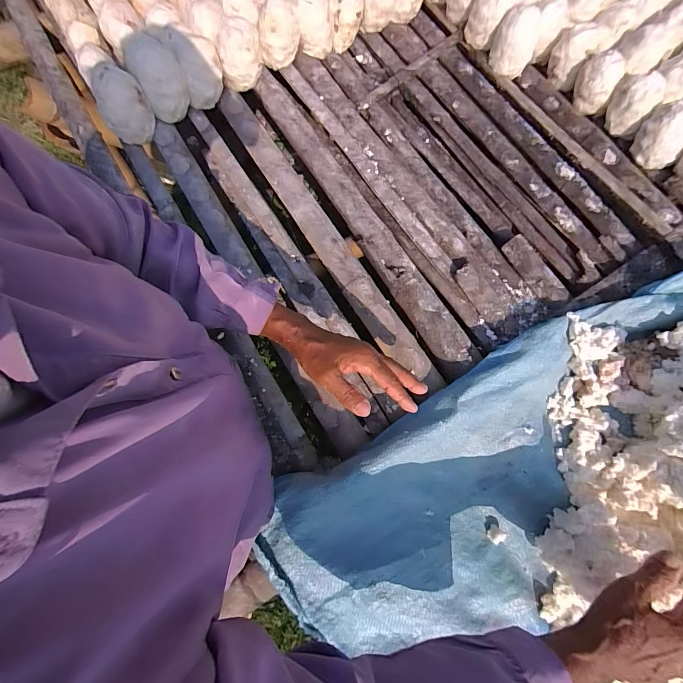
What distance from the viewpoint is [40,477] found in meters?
0.12

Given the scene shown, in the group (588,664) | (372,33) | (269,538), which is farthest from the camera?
(372,33)

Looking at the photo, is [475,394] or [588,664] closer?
[588,664]

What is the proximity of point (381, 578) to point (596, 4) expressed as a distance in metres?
1.05

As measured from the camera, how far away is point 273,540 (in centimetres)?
44.3

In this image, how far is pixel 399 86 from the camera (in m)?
0.75

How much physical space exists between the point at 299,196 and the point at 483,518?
0.58m

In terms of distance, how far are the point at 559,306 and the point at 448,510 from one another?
0.36 meters

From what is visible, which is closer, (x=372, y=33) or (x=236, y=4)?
(x=236, y=4)

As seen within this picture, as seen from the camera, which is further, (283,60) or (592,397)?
(283,60)

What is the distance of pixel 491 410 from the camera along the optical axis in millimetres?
513

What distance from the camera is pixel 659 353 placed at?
53.6cm

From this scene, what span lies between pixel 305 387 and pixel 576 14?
87.3 cm

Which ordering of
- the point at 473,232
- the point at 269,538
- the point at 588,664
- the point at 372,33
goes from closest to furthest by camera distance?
the point at 588,664 → the point at 269,538 → the point at 473,232 → the point at 372,33

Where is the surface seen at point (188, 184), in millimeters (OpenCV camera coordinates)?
(-271, -278, 655)

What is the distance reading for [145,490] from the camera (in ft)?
0.63

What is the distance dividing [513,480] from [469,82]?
76.2 centimetres

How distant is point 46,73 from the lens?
0.70 metres

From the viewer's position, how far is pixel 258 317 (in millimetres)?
425

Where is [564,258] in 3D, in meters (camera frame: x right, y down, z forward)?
(0.385, -0.144, 0.639)

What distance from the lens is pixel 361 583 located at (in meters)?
0.43

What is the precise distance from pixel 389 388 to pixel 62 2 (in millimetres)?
897

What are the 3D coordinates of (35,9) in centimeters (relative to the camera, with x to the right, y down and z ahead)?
(-62.3, -67.5, 75.1)
